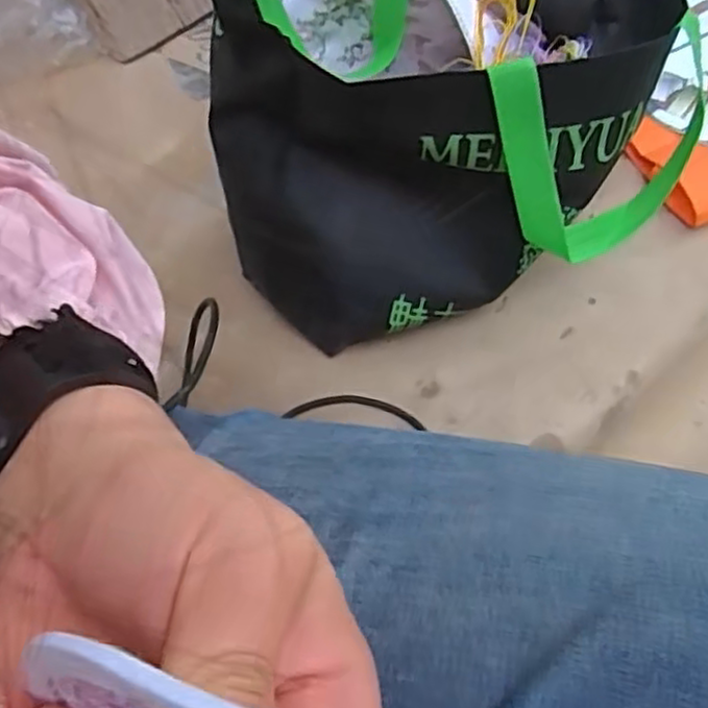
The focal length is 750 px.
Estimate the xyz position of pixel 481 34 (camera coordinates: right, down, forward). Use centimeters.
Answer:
(8.8, -22.1, 50.4)

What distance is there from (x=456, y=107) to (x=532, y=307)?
0.641 feet

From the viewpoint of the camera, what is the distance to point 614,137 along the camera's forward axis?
17.03 inches

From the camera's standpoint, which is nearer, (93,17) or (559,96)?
(559,96)

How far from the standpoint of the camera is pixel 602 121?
1.376ft

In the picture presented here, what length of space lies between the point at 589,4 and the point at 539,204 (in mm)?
168

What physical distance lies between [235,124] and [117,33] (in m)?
0.29

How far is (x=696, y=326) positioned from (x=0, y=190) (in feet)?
1.50

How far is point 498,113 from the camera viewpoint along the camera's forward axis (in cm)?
39.1

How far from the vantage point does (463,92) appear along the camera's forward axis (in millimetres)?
387

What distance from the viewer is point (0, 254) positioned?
245 mm

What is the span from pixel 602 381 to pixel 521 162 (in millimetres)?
184

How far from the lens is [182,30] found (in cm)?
71.7

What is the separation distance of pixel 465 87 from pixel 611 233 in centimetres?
13.9

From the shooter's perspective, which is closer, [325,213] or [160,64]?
[325,213]

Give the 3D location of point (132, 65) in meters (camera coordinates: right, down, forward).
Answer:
(-0.206, -0.272, 0.703)

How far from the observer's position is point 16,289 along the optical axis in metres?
0.24

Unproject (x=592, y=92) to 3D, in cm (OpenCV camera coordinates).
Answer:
(13.2, -14.5, 40.0)

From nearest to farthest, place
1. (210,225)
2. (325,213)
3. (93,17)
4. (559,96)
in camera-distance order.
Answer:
(559,96) → (325,213) → (210,225) → (93,17)

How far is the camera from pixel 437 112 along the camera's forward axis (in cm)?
40.0

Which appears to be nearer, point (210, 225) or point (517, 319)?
point (517, 319)

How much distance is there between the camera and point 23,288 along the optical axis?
0.796 ft

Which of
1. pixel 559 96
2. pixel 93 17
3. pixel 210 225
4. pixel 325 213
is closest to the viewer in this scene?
pixel 559 96
